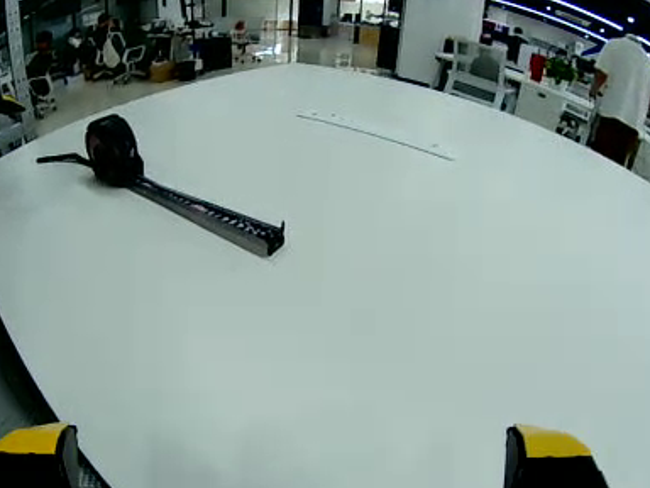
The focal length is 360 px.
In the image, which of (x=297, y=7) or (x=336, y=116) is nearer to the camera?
(x=336, y=116)

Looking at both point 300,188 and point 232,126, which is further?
point 232,126

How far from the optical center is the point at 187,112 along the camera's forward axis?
2.228 feet

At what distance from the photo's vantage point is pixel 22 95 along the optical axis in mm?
798

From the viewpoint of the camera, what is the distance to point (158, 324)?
24.6cm

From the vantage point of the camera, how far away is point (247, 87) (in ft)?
2.92

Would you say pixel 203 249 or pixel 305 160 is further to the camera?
pixel 305 160

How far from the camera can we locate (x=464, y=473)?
178 mm

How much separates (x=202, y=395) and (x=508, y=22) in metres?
7.21

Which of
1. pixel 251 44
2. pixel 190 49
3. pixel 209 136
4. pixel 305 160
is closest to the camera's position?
pixel 305 160

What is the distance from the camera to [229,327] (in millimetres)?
253

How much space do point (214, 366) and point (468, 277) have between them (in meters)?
0.24

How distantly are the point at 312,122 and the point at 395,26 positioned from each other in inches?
219.82

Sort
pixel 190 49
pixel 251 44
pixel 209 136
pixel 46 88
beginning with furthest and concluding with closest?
pixel 251 44, pixel 190 49, pixel 46 88, pixel 209 136

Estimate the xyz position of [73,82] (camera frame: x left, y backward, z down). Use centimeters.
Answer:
(384.8, -423.4, -267.1)

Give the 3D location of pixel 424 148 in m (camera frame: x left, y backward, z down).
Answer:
(-0.177, -0.604, -0.168)

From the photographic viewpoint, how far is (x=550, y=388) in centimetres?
23.1

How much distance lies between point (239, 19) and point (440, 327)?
656.1 cm

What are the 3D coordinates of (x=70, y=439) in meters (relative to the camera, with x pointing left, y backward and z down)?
(0.081, -0.082, 0.064)

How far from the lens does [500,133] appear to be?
793 mm

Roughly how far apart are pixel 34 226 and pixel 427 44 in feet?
18.48

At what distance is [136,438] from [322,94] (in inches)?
33.55

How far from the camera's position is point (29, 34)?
360.9cm
